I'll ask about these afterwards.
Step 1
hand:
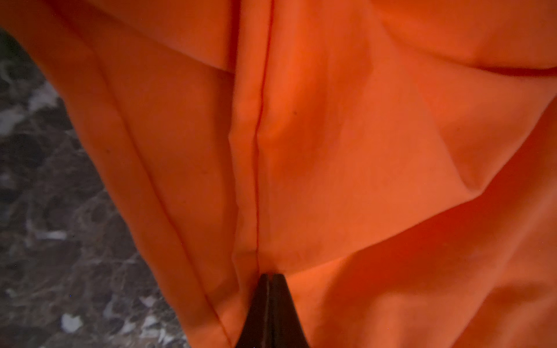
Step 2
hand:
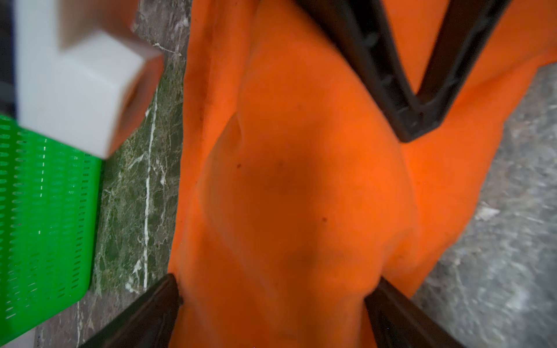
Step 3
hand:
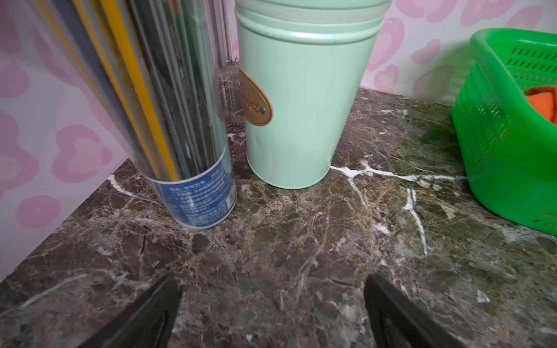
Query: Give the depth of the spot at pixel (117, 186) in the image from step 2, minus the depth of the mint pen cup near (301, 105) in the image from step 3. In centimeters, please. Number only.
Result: 9.0
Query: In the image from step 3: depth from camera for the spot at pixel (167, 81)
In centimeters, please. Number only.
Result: 8.9
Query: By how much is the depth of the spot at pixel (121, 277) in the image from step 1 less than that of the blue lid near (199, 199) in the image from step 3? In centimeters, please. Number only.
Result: 5.8
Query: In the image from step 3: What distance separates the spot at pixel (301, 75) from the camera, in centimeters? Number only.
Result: 12.3
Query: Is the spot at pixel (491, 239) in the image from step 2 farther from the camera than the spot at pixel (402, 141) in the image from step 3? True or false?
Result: false
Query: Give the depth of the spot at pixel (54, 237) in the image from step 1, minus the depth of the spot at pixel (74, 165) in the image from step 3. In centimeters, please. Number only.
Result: -13.1
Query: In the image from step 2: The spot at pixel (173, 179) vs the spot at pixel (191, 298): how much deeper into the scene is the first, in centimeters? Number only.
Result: 9.5
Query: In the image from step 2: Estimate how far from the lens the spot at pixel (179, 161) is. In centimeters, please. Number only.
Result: 17.6
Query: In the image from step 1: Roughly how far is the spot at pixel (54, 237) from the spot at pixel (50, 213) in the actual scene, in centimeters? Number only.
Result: 1.0
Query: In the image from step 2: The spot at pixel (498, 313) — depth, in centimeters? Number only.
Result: 8.0
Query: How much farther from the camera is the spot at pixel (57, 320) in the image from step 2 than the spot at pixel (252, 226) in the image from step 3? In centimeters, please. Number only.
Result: 12.7
